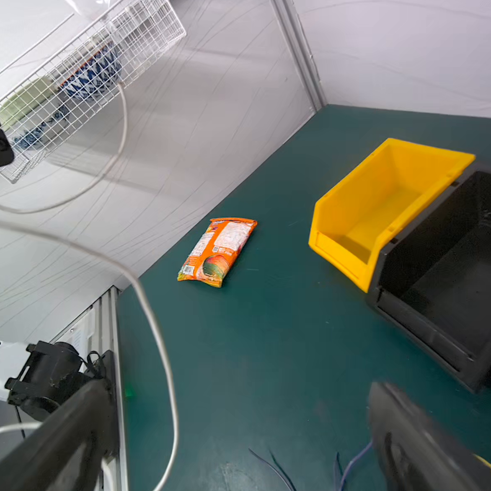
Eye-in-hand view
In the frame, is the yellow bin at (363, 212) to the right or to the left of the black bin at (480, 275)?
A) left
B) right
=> A
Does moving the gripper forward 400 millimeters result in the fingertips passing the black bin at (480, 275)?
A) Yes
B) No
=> A
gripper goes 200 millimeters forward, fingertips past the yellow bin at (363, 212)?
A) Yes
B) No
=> B
